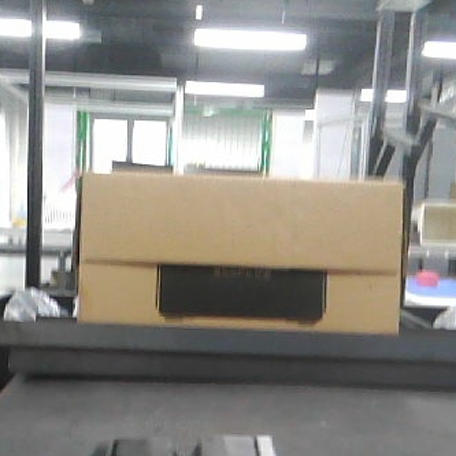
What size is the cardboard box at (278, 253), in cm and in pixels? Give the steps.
Actual span ≈ 45.4 cm
Opposite edges: (81, 246), (400, 258)
Span in pixels = sqrt((400 - 81)^2 + (258 - 246)^2) = 319 px
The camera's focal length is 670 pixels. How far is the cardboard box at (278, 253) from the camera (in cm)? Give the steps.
Distance = focal length * actual span / span in pixels = 670 * 45.4 / 319 = 95.4 cm
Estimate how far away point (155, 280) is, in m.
0.958
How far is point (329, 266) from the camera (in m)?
0.963
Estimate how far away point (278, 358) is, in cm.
95.6
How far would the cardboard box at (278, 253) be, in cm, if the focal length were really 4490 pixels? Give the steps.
Distance = focal length * actual span / span in pixels = 4490 * 45.4 / 319 = 639.0 cm
